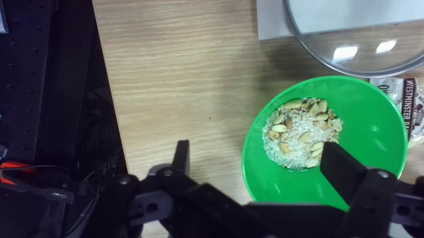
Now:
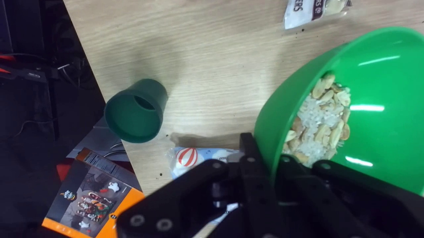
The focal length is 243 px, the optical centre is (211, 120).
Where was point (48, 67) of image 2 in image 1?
[76, 182]
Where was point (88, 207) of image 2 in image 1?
out of view
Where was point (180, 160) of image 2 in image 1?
out of view
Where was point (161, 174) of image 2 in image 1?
out of view
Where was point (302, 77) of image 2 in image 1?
moved
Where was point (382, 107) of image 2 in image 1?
out of view
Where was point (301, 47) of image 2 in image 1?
hidden
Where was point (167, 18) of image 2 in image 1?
[231, 138]
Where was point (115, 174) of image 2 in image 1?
out of view
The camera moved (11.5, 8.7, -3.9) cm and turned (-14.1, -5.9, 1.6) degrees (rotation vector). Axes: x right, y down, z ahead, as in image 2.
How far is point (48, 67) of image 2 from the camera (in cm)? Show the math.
Same point in image 1: (76, 182)
Lens distortion: small
With the camera's turn undone = (76, 182) rotated by (14.1, 5.9, -1.6) degrees = (112, 122)
Disparity in x = 112 − 48 = 64 px
Pixels from centre = 112 − 211 = -99 px
Depth = (focal length × move right − pixels from centre × move ahead) / disparity = (243 × 11.5 − (-99) × (-3.9)) / 64 = (2794.5 − 386.1) / 64 = 2408.4 / 64 = 37.6 cm
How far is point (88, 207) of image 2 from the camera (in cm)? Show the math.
Same point in image 1: out of view, so can't triangulate
Depth ≈ 72.7 cm
